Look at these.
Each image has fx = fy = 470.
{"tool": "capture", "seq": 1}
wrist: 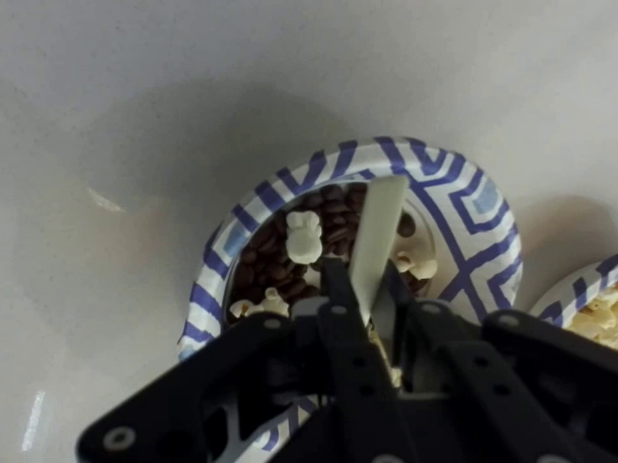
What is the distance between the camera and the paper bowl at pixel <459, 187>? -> 19.3 centimetres.
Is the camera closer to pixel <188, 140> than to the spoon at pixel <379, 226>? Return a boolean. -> False
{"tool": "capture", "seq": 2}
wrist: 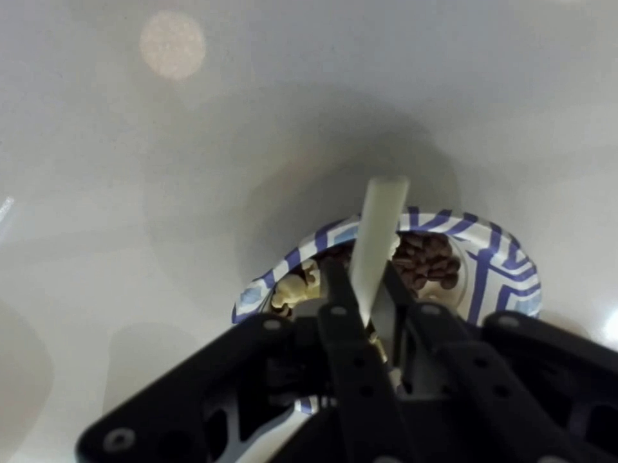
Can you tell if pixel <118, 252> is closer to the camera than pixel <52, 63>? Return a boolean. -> False
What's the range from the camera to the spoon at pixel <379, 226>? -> It's 15.3 centimetres away.
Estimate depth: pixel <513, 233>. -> 24.9 centimetres from the camera.
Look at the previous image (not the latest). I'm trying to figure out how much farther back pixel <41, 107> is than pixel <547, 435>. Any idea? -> Pixel <41, 107> is 7.8 centimetres farther back.
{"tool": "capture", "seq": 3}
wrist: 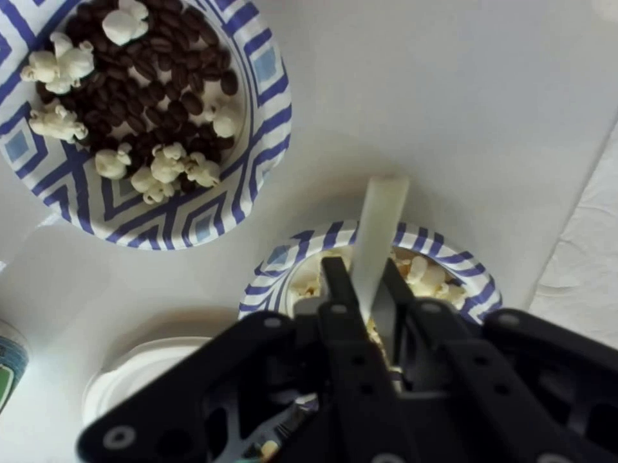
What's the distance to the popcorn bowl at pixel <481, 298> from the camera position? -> Somewhere near 26.4 centimetres.
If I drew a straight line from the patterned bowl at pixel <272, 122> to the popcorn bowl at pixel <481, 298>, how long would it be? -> Somewhere around 14.7 centimetres.
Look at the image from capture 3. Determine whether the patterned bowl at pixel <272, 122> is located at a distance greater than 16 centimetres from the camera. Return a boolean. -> True
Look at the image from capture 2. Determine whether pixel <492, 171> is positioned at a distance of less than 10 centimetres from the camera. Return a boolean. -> False
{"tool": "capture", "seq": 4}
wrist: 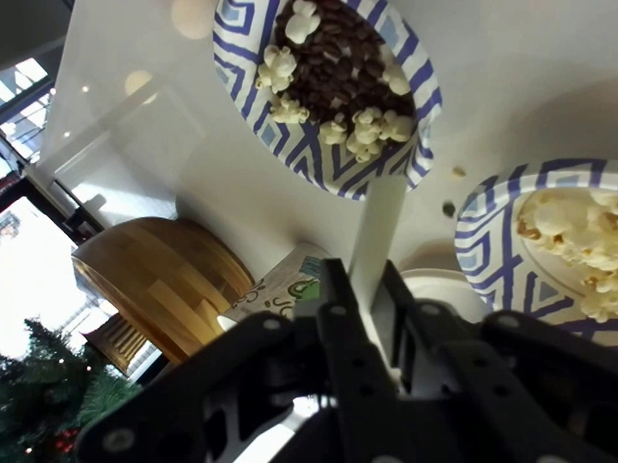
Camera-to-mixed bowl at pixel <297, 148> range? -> 33.0 centimetres or so.
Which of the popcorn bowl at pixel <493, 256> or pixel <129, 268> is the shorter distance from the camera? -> The popcorn bowl at pixel <493, 256> is the nearer one.
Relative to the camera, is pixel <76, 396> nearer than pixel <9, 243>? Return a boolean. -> True
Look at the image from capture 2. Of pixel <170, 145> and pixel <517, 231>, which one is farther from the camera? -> Pixel <517, 231> is more distant.
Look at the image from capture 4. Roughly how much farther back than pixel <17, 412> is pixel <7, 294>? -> Estimated 46.9 centimetres.
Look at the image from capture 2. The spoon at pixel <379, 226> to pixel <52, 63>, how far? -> approx 13.6 centimetres
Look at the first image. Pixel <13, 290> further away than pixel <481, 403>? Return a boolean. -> True
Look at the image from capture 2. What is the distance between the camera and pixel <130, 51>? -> Around 17.3 centimetres.
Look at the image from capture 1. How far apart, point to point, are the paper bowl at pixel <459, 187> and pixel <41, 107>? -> 15.7 centimetres
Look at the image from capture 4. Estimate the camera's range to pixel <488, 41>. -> 22.7 centimetres from the camera.
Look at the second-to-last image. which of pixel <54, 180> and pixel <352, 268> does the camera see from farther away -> Farther: pixel <54, 180>
